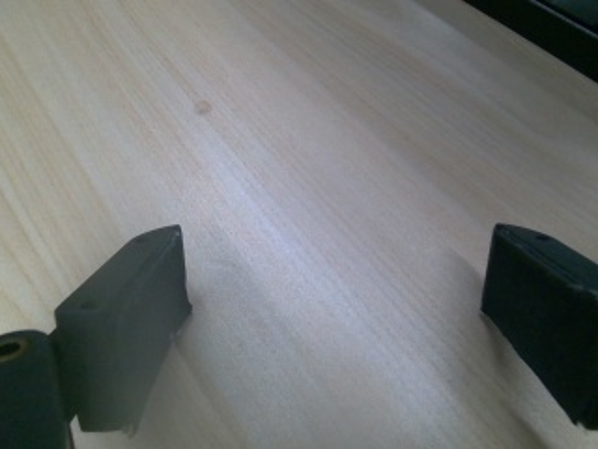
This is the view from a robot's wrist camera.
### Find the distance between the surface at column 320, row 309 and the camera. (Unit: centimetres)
10.4 cm

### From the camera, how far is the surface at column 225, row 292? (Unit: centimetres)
10.7 cm

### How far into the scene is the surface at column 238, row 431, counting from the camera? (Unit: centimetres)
9.1 cm

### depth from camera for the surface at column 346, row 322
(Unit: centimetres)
10.2 cm

